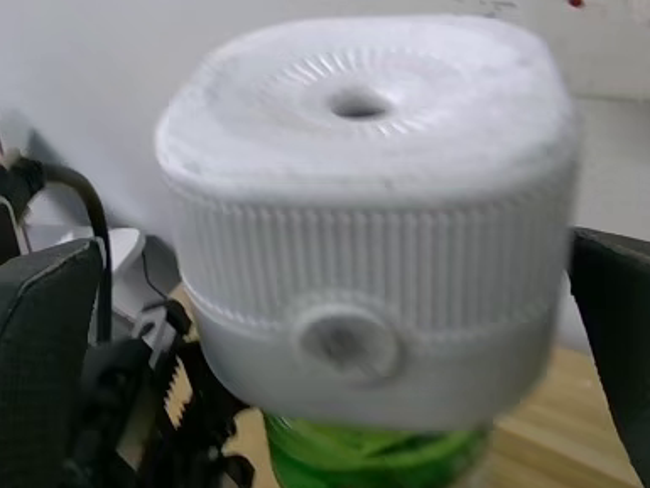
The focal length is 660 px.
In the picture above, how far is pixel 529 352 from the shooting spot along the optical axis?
0.299ft

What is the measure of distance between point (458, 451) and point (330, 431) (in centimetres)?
2.2

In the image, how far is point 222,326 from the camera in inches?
3.57

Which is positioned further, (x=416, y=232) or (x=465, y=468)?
(x=465, y=468)

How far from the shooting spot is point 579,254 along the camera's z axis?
0.099 m

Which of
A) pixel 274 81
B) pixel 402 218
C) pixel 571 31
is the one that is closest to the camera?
pixel 402 218

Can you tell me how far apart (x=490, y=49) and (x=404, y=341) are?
4.6 cm

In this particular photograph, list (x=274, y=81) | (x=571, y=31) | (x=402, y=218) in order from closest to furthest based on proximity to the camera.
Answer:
1. (x=402, y=218)
2. (x=274, y=81)
3. (x=571, y=31)

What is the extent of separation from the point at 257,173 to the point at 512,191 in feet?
0.095

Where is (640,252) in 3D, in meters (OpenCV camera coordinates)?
(0.041, 0.001, 0.089)

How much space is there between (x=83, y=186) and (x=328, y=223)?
143 millimetres

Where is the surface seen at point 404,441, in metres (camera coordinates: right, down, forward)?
(0.013, 0.032, 0.113)

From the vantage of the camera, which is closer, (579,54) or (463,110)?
(463,110)

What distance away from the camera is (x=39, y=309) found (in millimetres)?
78

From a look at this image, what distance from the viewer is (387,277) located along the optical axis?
0.260 ft

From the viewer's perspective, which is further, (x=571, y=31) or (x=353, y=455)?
(x=571, y=31)

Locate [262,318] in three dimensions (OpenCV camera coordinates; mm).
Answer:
(-8, 9, 86)

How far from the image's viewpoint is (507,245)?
7.9 centimetres

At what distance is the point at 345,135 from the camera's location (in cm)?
8.3

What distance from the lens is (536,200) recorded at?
0.077 metres

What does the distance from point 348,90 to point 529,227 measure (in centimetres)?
3.5

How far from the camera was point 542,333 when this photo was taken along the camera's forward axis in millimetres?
91
